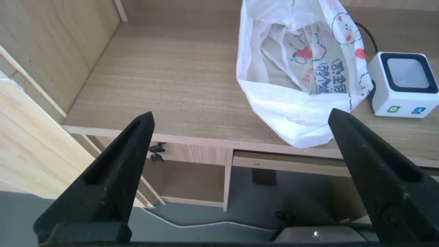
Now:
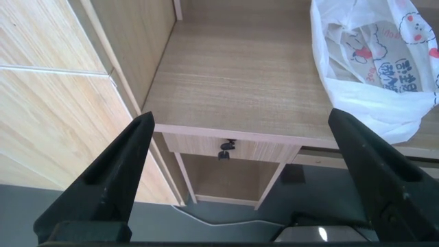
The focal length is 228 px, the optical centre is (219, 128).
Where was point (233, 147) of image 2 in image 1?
[163, 149]
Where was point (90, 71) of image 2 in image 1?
out of view
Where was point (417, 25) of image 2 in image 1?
[346, 25]
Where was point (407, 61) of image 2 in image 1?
[340, 62]
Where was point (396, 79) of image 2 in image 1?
[330, 80]
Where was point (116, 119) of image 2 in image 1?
[40, 122]
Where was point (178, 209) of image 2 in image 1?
[147, 211]
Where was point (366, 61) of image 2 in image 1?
[306, 61]
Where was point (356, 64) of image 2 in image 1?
[295, 64]
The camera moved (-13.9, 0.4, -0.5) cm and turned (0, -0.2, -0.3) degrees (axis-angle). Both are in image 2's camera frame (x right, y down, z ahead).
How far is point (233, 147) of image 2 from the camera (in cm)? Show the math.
Match in image 1: (163, 149)
Lens distortion: small
With the camera's turn undone = (163, 149) rotated by (0, 0.2, 0.3) degrees = (164, 149)
Parallax in x = 164 - 233 = -69 px
Pixels from centre = 164 - 219 = -55 px
Depth = (focal length · move right - pixels from centre · move ahead) / parallax = (228 · (-13.9) - (-55) · (-0.5)) / (-69) = (-3169.2 - 27.5) / (-69) = -3196.7 / (-69) = 46.3 cm
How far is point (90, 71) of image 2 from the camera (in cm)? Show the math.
Match in image 1: out of view, so can't triangulate
Depth by eye ≈ 32.4 cm
